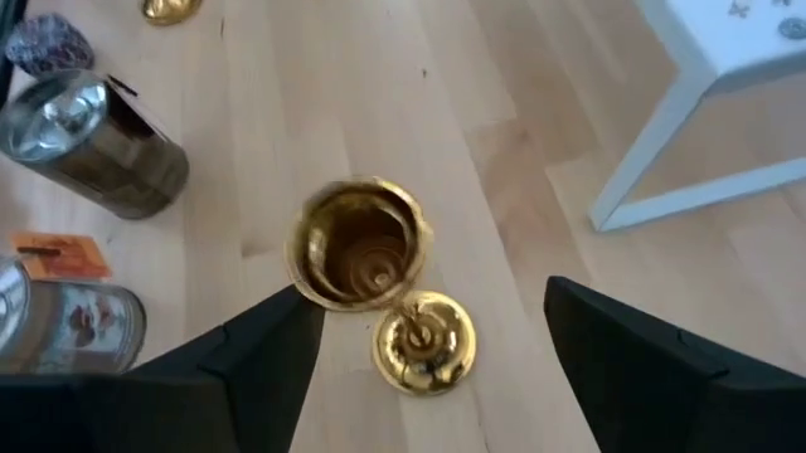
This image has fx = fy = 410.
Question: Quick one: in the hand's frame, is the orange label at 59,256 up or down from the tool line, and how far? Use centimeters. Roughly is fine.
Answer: down by 5 cm

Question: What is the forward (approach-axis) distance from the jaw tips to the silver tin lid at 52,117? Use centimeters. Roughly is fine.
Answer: 17 cm

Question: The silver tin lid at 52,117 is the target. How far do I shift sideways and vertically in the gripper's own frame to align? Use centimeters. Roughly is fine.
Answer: left by 24 cm, up by 3 cm

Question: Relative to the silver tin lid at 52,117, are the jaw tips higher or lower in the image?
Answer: lower

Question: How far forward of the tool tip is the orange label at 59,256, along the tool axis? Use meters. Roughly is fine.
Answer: 0.12 m

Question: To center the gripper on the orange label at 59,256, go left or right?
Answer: left

